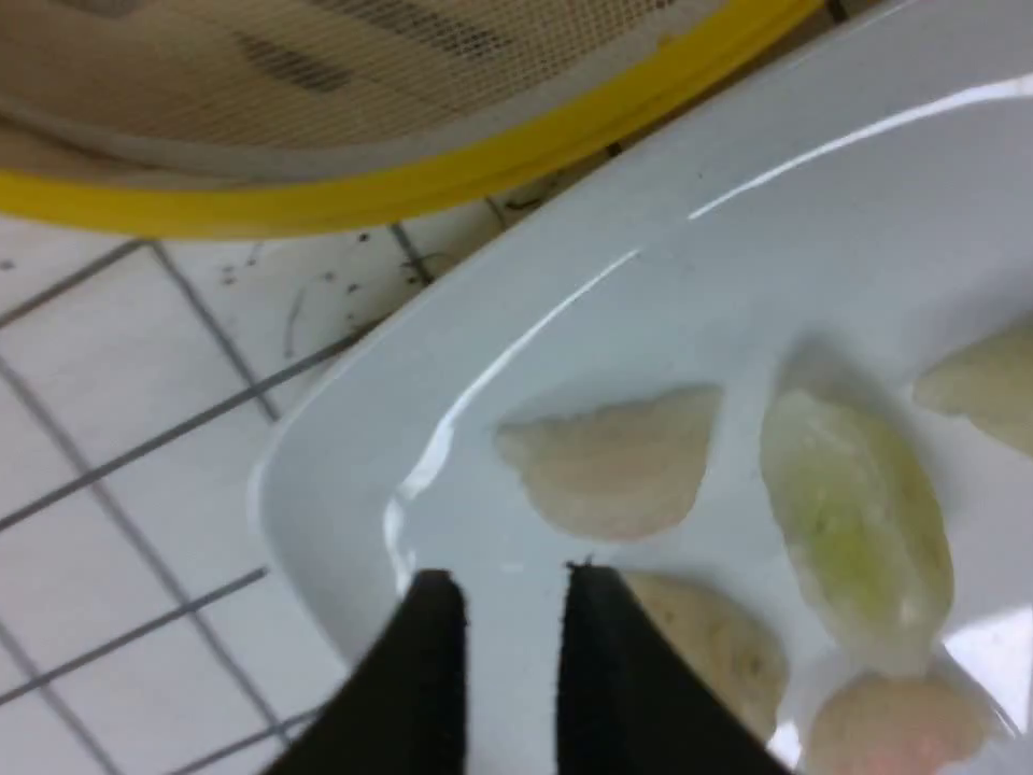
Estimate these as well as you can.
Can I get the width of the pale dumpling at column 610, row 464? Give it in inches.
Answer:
Around 1.5 inches
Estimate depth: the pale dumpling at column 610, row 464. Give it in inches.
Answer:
Around 8.0 inches
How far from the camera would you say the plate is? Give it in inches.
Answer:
Around 6.8 inches
